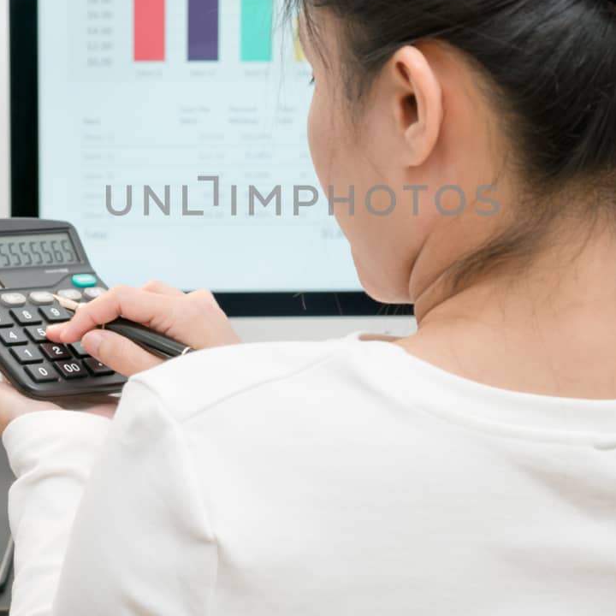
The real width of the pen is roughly 0.4 inches.
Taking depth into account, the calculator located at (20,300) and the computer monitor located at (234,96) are 11.5 inches apart.
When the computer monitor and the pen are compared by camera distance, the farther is the computer monitor.
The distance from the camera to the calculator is 44.9 inches.
